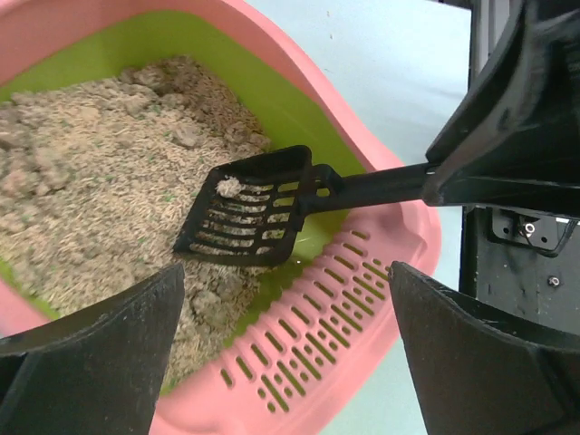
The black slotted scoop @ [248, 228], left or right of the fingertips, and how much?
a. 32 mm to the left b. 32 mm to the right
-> a
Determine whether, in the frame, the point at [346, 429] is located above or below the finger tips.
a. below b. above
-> a
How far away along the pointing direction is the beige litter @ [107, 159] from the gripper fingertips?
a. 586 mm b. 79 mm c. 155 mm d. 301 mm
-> c
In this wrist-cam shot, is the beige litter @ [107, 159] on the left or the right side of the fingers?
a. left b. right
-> a
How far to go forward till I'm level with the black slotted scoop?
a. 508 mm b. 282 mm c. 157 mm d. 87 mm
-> d
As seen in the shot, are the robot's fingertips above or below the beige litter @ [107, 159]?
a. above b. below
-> b
